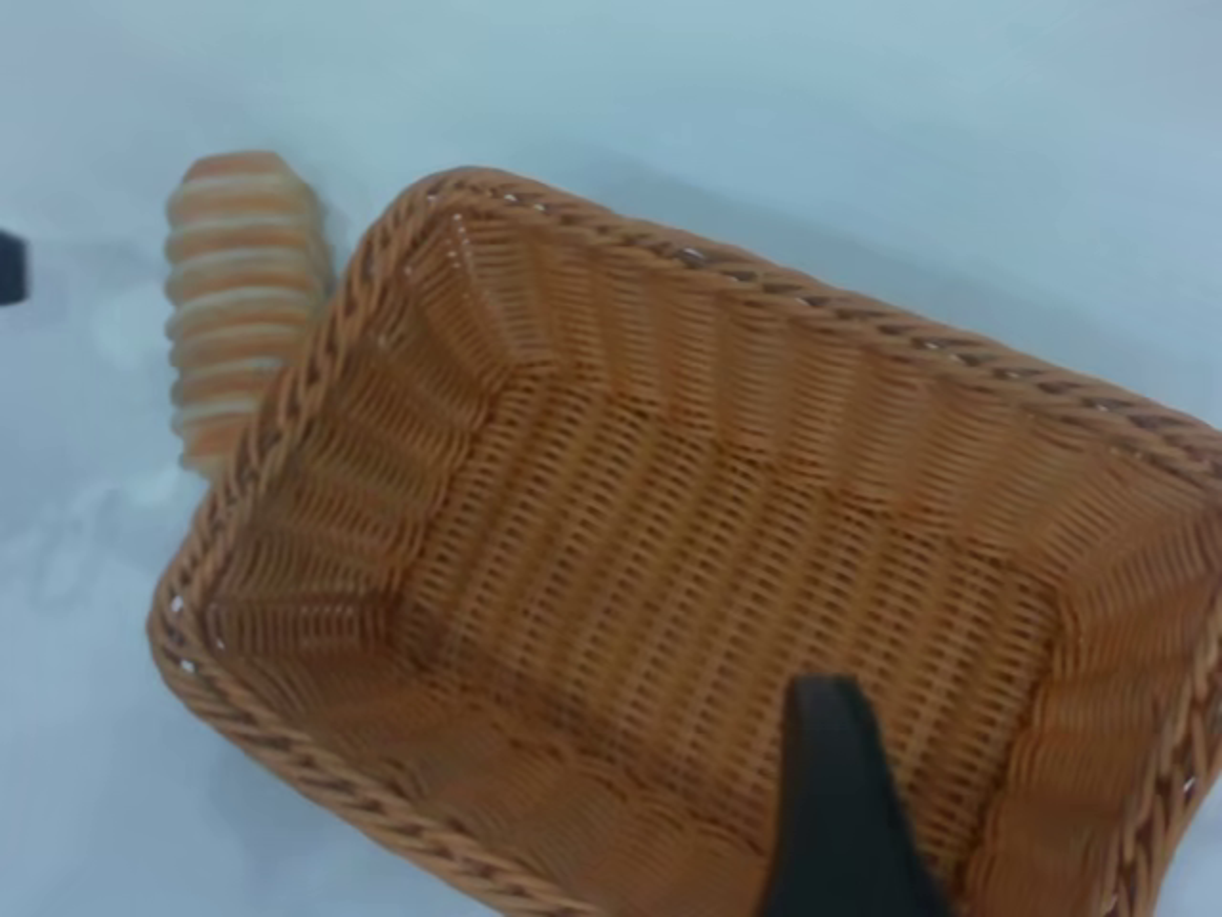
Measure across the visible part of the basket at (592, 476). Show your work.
Actual size: about 29.2 cm
Opposite edges: (241, 442), (1203, 792)
Size in pixels = sqrt((1203 - 241)^2 + (792 - 442)^2) = 1024 px
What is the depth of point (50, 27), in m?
0.558
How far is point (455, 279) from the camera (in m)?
0.410
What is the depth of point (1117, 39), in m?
0.453
